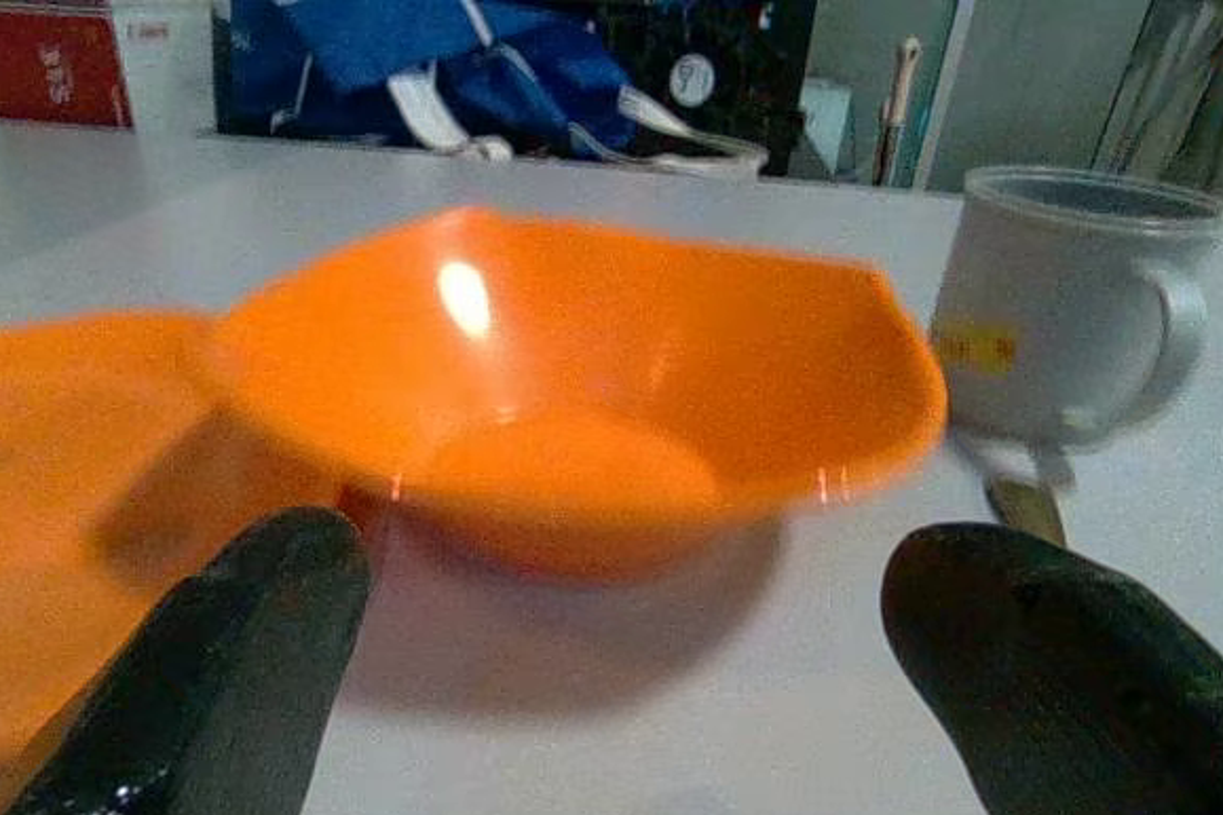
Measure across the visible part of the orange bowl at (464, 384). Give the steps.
True size ≈ 16.2 cm
Opposite edges: (200, 347), (926, 450)
Size in the image = √((926 − 200)² + (450 − 347)²) = 733 px
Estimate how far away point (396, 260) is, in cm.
27.4
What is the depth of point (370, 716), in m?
0.18
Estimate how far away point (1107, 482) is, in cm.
27.5
